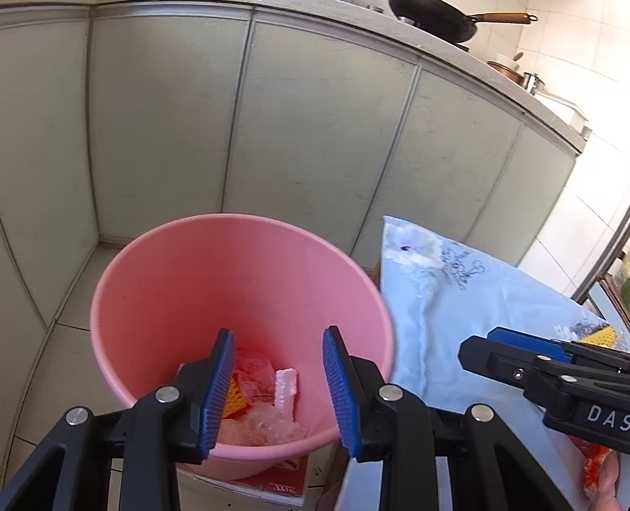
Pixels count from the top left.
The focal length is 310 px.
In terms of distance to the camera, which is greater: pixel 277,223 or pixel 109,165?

Pixel 109,165.

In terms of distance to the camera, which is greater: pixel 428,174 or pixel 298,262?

Pixel 428,174.

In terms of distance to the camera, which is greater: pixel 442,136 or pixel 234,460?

Pixel 442,136.

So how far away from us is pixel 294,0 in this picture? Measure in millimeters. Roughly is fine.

478 mm.

